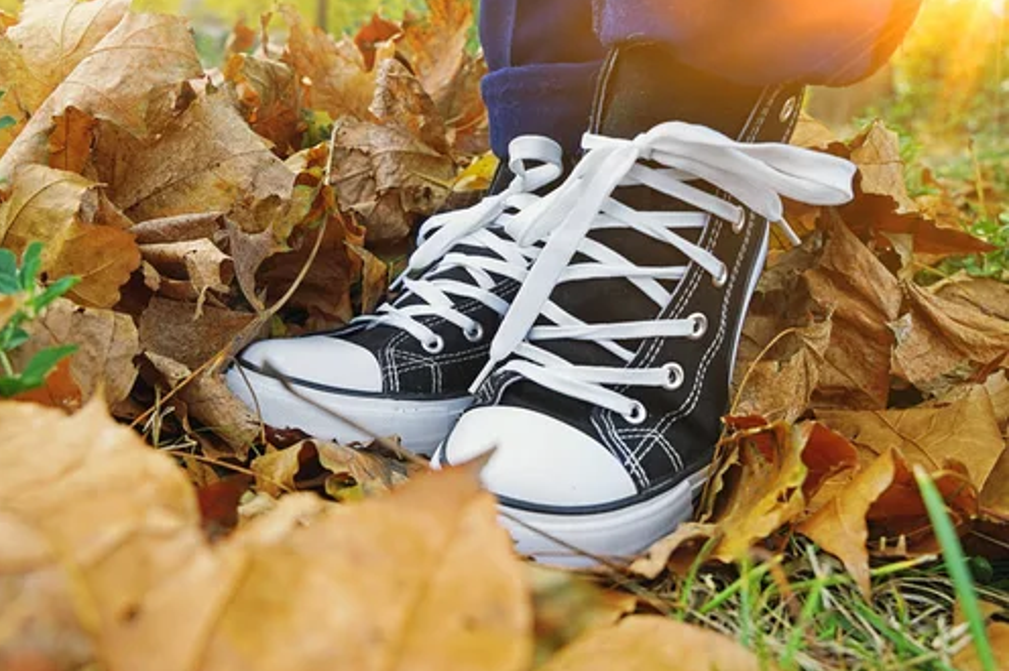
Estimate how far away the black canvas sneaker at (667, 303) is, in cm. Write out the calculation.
Edges: (772, 85), (530, 557)
Real span parallel to the image plane ≈ 21.0 cm
Apparent span = √((772 - 530)² + (557 - 85)²) = 530 px
Focal length ≈ 930 px
Distance from the camera = focal length · real span / apparent span = 930 · 21.0 / 530 = 36.8 cm
